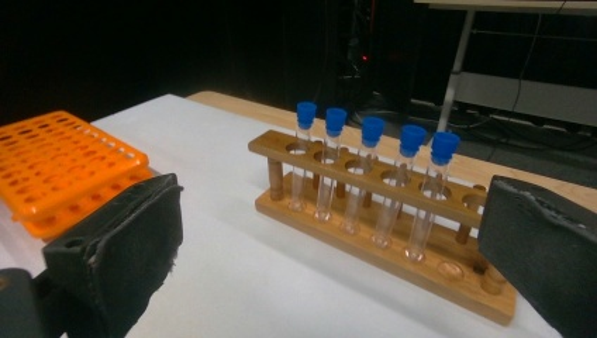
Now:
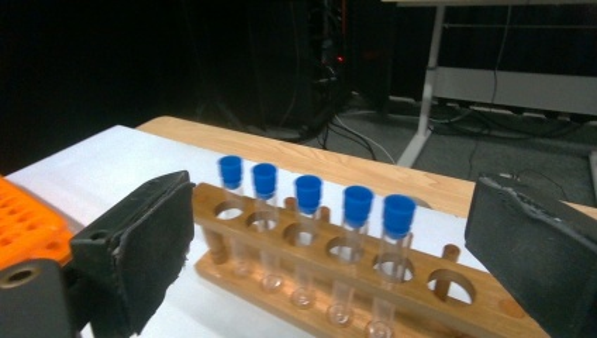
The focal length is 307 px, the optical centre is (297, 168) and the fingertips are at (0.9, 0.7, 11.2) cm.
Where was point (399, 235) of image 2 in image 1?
[443, 161]
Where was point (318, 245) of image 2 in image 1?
[374, 175]
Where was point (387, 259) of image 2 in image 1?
[428, 188]
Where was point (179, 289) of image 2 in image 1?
[241, 219]
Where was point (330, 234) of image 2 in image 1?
[383, 168]
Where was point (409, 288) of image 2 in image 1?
[447, 203]
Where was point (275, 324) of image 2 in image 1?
[325, 248]
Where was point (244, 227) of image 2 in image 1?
[312, 160]
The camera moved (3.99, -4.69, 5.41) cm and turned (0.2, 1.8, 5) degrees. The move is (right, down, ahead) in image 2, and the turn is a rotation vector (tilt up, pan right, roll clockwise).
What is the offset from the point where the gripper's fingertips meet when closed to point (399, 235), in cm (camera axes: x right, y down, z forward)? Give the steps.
Same point in image 1: (443, 161)
Lens distortion: small
Without the rotation = (443, 161) rotated by (-0.2, -1.8, -5) degrees = (430, 150)
Parallax in y = 150 − 235 = -85 px
Pixels from centre = 150 − 168 = -18 px
Depth = (focal length × move down − pixels from centre × move ahead) / parallax = (307 × (-4.69) − (-18) × 5.41) / (-85) = (-1439.83 − (-97.38)) / (-85) = -1342.45 / (-85) = 15.8 cm
Right of the camera = (x − centre x) × depth / focal length = (399 − 297) × 15.8 / 307 = 5.2 cm
Down from the camera = (y − centre y) × depth / focal length = (235 − 168) × 15.8 / 307 = 3.4 cm
From the fingertips = (right, down, depth) − fingertips = (5.2, 3.4, 15.8) − (0.9, 0.7, 11.2) = (4.3, 2.7, 4.6) cm
Between the fingers? no
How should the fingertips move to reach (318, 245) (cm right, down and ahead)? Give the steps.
Same point in image 1: (374, 175)
Lens distortion: small
Without the rotation = (374, 175) rotated by (-0.2, -1.8, -5) degrees = (364, 170)
Parallax in y = 170 − 245 = -75 px
Pixels from centre = 170 − 168 = 2 px
Depth = (focal length × move down − pixels from centre × move ahead) / parallax = (307 × (-4.69) − 2 × 5.41) / (-75) = (-1439.83 − 10.82) / (-75) = -1450.65 / (-75) = 19.3 cm
Right of the camera = (x − centre x) × depth / focal length = (318 − 297) × 19.3 / 307 = 1.3 cm
Down from the camera = (y − centre y) × depth / focal length = (245 − 168) × 19.3 / 307 = 4.8 cm
From the fingertips = (right, down, depth) − fingertips = (1.3, 4.8, 19.3) − (0.9, 0.7, 11.2) = (0.4, 4.1, 8.1) cm
Between the fingers? no
